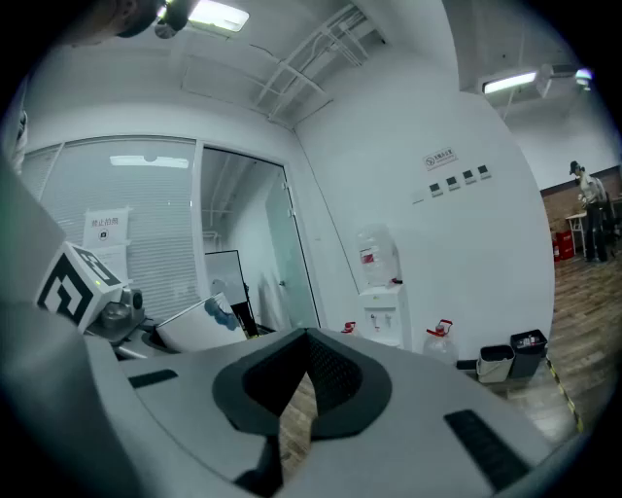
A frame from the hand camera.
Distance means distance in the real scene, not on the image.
the point at <310, 159> to the point at <304, 241> dist	3 feet
sensor-to-point at <301, 232> distance	5 feet
range to the point at <304, 241>	5 feet
